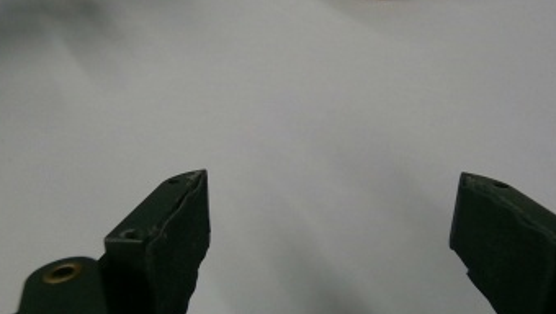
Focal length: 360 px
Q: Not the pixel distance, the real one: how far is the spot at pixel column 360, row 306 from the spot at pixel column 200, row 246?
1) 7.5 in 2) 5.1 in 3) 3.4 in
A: 3)
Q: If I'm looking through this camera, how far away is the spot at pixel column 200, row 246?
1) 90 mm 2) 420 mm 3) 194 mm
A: 1)
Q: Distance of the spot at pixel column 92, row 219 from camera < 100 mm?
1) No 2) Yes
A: 1)
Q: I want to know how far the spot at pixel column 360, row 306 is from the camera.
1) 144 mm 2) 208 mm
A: 1)
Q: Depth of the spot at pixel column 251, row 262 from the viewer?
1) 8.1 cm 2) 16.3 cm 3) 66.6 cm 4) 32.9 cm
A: 2)
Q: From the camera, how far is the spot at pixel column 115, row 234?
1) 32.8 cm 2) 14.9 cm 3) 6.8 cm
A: 3)
